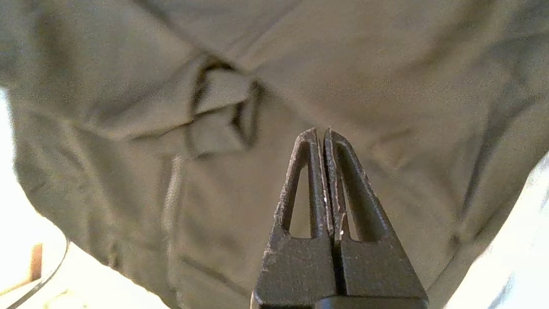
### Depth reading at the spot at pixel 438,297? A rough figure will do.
about 23 cm

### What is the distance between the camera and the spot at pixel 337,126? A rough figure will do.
about 22 cm

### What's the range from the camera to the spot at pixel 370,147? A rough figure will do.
about 22 cm

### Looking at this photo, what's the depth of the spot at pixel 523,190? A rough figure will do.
about 21 cm

